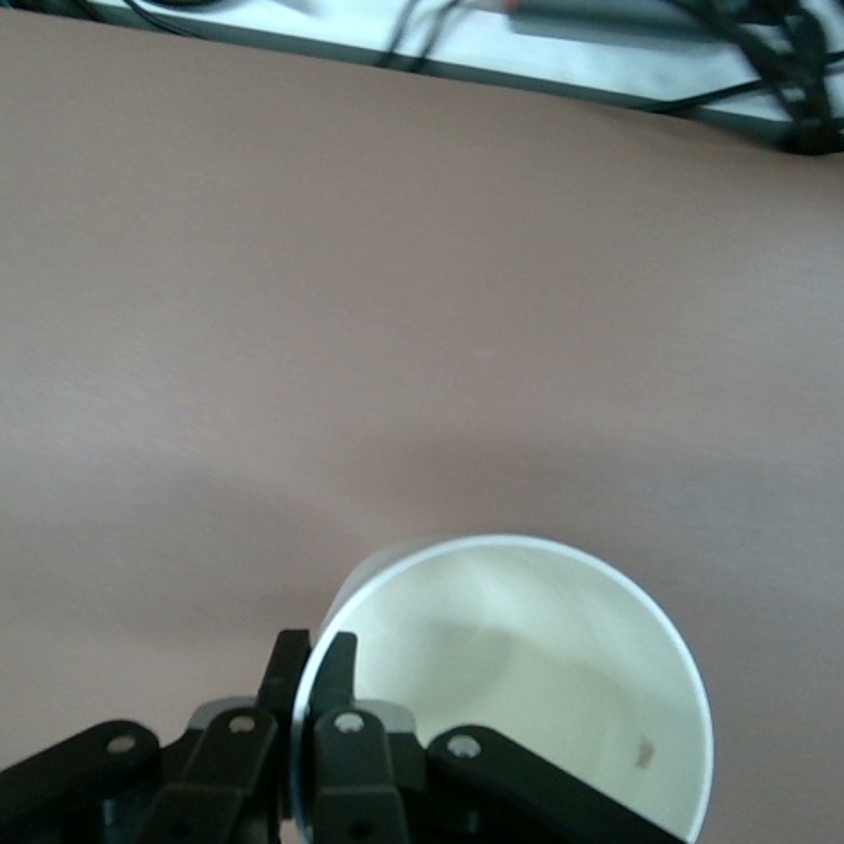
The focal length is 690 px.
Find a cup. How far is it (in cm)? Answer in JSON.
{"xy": [511, 633], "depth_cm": 20.1}
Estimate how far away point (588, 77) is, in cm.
30.5
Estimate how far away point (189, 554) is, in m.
0.288
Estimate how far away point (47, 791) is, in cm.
10.1
